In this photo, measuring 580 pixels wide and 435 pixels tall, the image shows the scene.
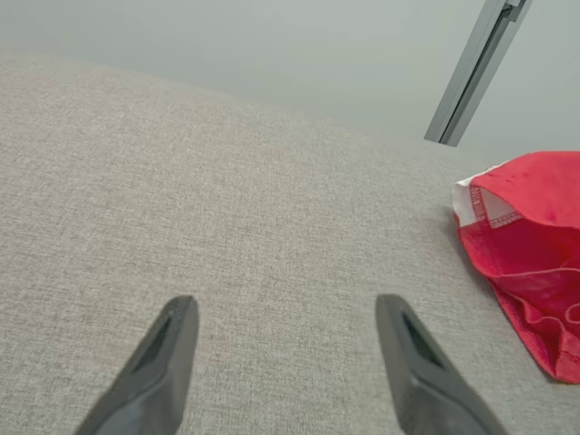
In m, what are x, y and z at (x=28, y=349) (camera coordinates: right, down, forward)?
(-0.102, 0.051, 0.169)

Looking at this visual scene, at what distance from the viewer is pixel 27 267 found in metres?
0.201

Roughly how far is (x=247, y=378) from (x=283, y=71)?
65.5cm

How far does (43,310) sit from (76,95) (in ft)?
0.773

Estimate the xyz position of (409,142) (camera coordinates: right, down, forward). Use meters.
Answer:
(0.120, -0.074, 0.459)

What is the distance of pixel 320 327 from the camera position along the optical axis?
0.209m

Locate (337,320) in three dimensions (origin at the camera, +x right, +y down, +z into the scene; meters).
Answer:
(0.023, 0.050, 0.214)

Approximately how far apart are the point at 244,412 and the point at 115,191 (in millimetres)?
154

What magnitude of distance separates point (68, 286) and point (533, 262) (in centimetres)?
24.3

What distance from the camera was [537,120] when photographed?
80.1 centimetres

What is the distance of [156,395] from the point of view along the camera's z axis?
0.074m

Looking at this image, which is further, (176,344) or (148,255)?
(148,255)

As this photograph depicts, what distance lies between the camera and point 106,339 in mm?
179

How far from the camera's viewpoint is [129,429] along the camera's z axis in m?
0.068

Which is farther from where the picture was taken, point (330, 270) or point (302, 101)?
point (302, 101)

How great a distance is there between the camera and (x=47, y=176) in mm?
260

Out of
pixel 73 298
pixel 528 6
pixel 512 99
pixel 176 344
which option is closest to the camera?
pixel 176 344

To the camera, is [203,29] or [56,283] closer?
[56,283]

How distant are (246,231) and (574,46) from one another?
0.734 m

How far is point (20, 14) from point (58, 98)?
484 millimetres

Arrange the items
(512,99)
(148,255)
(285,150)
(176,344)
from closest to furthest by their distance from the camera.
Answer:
(176,344) → (148,255) → (285,150) → (512,99)

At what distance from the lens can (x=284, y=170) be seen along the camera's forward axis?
325 mm

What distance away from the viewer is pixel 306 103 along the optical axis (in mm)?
786
